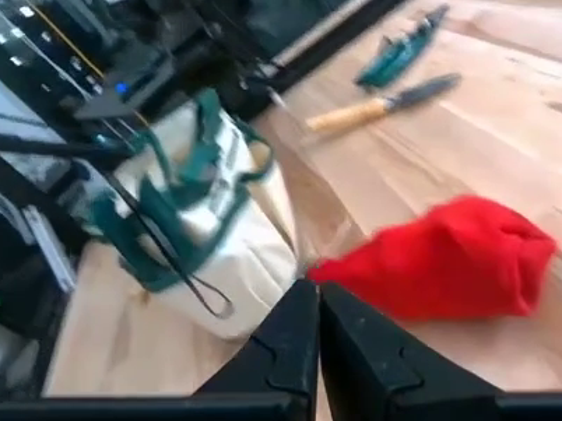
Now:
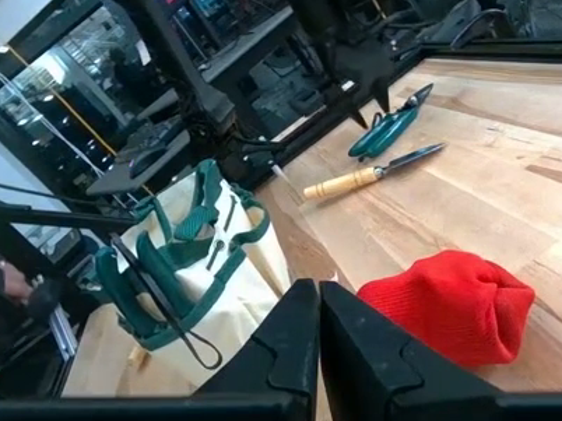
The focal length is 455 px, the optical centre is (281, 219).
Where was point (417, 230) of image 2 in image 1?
[428, 169]
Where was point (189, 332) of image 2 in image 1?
[193, 277]
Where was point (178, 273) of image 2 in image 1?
[180, 214]
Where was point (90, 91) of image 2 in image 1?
[71, 5]
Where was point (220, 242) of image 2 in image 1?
[223, 182]
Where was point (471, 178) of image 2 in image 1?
[489, 114]
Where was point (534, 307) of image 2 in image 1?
[553, 257]
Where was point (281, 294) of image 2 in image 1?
[286, 235]
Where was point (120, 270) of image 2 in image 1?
[120, 214]
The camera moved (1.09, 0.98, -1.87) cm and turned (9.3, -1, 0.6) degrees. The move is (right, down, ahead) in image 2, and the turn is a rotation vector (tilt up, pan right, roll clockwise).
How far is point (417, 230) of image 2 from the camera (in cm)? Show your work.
Same point in image 1: (428, 169)
Lens distortion: small
Without the rotation = (428, 169) rotated by (-9.3, 1, -0.6) degrees = (436, 241)
Shift in x = 436 - 417 = 19 px
Pixels from centre = 436 - 281 = 155 px
Depth = (focal length · move right - pixels from centre · move ahead) / shift = (455 · 1.09 - 155 · (-1.87)) / 19 = (495.95 - (-289.85)) / 19 = 785.8 / 19 = 41.4 cm
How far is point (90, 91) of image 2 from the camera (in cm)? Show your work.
Same point in image 1: (71, 5)
Lens distortion: small
Without the rotation = (71, 5) rotated by (-9.3, 1, -0.6) degrees = (91, 93)
Shift in y = 93 - 91 = 2 px, too small to triangulate
Depth ≈ 354.1 cm
